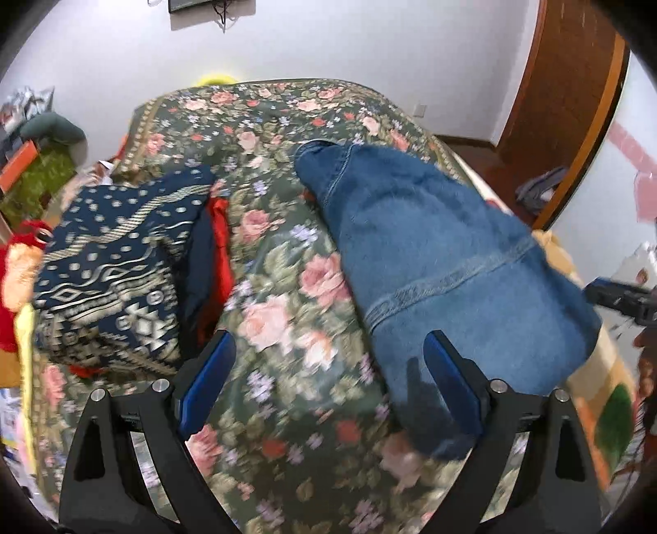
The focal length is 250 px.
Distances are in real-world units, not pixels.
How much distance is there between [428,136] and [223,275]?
21.07 inches

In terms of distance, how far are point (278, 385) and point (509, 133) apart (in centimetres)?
223.8

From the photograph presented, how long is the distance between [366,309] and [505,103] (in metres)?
2.256

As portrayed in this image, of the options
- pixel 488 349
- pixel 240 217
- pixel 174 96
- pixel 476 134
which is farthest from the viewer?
pixel 476 134

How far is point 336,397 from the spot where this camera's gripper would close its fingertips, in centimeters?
8.9

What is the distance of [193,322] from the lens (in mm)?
182

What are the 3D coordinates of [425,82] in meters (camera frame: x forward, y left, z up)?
(1.204, -0.606, 1.153)

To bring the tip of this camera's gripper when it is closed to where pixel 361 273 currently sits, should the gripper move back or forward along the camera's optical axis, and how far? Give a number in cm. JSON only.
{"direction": "forward", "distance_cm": 6.3}

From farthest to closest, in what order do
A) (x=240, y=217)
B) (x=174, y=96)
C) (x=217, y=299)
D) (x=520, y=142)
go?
(x=520, y=142) > (x=174, y=96) > (x=240, y=217) > (x=217, y=299)

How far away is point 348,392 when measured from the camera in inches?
7.30

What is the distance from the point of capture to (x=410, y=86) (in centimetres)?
121.7

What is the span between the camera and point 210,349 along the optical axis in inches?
3.52

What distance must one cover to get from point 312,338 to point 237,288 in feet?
0.291

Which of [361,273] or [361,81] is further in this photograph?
[361,81]

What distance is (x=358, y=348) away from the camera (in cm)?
21.0

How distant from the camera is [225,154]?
40.8 cm

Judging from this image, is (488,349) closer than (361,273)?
Yes

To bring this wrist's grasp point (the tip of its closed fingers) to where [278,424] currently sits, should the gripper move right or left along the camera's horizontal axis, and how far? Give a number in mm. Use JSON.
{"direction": "left", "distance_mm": 41}

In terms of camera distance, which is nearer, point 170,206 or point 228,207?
point 170,206

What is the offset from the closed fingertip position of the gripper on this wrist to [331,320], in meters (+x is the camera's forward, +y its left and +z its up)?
(0.091, -0.003, -0.015)

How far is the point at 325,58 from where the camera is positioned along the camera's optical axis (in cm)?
99.1

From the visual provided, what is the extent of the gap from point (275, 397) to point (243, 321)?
0.077 meters

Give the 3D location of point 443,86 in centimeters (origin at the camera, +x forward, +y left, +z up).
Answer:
(123.6, -75.4, 118.0)

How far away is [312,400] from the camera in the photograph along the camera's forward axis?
183 mm

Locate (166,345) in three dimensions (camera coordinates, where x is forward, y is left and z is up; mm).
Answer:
(156, 124, -62)

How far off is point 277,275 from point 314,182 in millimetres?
101

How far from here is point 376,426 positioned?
16.1 cm
